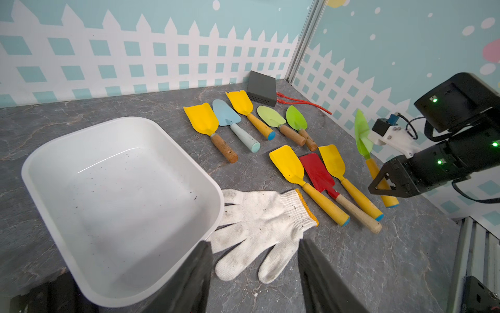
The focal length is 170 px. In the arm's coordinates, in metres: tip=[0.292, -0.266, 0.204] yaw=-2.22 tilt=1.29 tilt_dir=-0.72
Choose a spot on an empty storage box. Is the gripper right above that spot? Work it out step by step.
Empty storage box: at (119, 189)
Spot straight below the gripper: (216, 305)
Gap right in the picture ≈ -0.177 m
Gap up in the picture ≈ 0.132 m
Picture right, in the arm's axes = (cos(yaw), sin(yaw)) = (cos(-2.22), sin(-2.22)) = (-0.605, -0.797)
Picture up, in the arm's axes = (-sin(yaw), cos(yaw)) = (0.797, -0.605)
Move = gap right * picture right + gap up * picture up = -0.177 * (-0.605, -0.797) + 0.132 * (0.797, -0.605) = (0.212, 0.061) m
Target = tip + move = (0.292, -0.266) + (0.212, 0.061) = (0.504, -0.205) m
Length of the move = sqrt(0.212^2 + 0.061^2) = 0.221 m
Lined up (within 0.02 m)? 0.221 >= 0.02, so no
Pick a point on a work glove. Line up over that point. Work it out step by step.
Work glove: at (260, 216)
Spot straight below the gripper: (216, 305)
Gap right in the picture ≈ 0.060 m
Gap up in the picture ≈ 0.118 m
Picture right, in the arm's axes = (cos(yaw), sin(yaw)) = (cos(-2.22), sin(-2.22)) = (-0.605, -0.797)
Picture up, in the arm's axes = (-sin(yaw), cos(yaw)) = (0.797, -0.605)
Move = gap right * picture right + gap up * picture up = 0.060 * (-0.605, -0.797) + 0.118 * (0.797, -0.605) = (0.058, -0.119) m
Target = tip + move = (0.292, -0.266) + (0.058, -0.119) = (0.350, -0.385) m
Length of the move = sqrt(0.058^2 + (-0.119)^2) = 0.132 m
Already lined up (within 0.02 m)? 0.132 >= 0.02, so no
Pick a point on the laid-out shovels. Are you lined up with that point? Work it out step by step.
Laid-out shovels: at (334, 162)
Spot straight below the gripper: (216, 305)
Gap right in the picture ≈ 0.268 m
Gap up in the picture ≈ 0.281 m
Picture right, in the arm's axes = (cos(yaw), sin(yaw)) = (cos(-2.22), sin(-2.22)) = (-0.605, -0.797)
Picture up, in the arm's axes = (-sin(yaw), cos(yaw)) = (0.797, -0.605)
Move = gap right * picture right + gap up * picture up = 0.268 * (-0.605, -0.797) + 0.281 * (0.797, -0.605) = (0.062, -0.384) m
Target = tip + move = (0.292, -0.266) + (0.062, -0.384) = (0.354, -0.650) m
Length of the move = sqrt(0.062^2 + (-0.384)^2) = 0.389 m
Lined up (within 0.02 m)? 0.389 >= 0.02, so no
